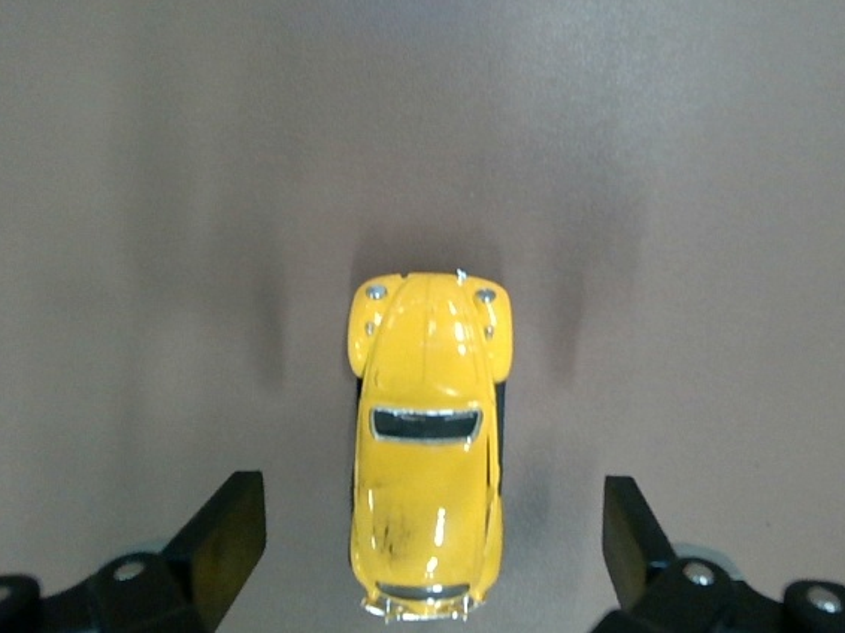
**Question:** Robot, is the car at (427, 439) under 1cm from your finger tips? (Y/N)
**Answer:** N

